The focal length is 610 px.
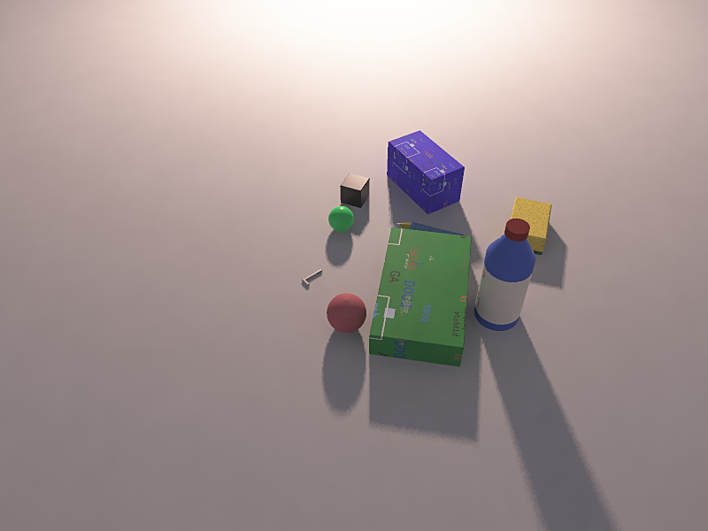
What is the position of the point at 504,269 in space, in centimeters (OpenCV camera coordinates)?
(19.6, 0.5, 78.9)

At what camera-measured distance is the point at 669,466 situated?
73.0 centimetres

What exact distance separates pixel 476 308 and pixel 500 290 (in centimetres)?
7.4

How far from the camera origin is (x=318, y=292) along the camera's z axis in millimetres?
930

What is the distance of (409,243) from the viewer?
3.083 feet

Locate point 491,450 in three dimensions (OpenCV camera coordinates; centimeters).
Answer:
(16.9, 22.8, 74.6)

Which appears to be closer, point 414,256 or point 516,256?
point 516,256

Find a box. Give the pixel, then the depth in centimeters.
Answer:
[425,172], 101.4 centimeters

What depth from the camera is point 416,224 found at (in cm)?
100.9

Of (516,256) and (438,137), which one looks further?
(438,137)

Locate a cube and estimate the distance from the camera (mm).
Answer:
[355,190], 1043 mm

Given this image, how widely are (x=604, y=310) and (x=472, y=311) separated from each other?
7.69 inches

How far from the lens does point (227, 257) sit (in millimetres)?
986

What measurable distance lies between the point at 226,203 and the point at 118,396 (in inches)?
15.93

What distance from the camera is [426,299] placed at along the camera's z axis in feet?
2.82

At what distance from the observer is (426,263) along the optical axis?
910 mm

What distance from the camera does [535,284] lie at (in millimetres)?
938

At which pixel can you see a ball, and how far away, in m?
(346, 312), 0.836 m

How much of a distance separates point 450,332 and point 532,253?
0.15 m

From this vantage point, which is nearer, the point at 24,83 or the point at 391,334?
the point at 391,334
